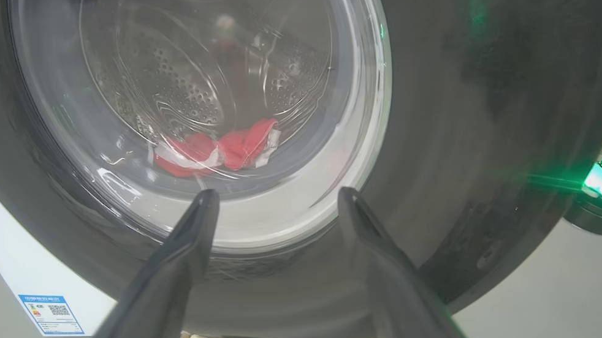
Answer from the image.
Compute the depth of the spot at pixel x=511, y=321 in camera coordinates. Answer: 60.9cm
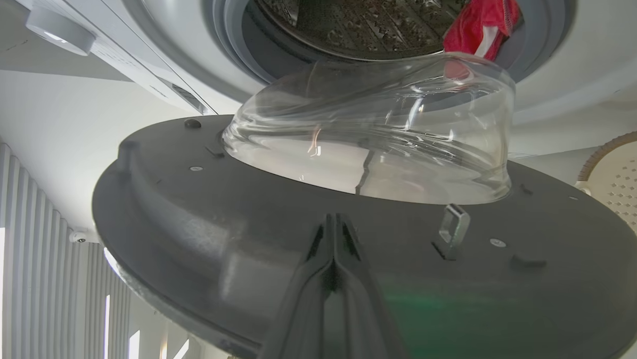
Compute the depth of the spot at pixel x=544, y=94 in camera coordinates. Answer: 31.9cm
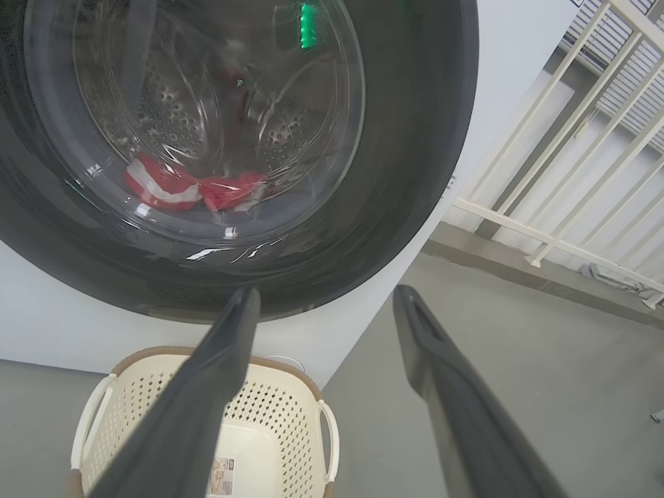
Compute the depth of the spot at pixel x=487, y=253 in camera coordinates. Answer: 153.5cm
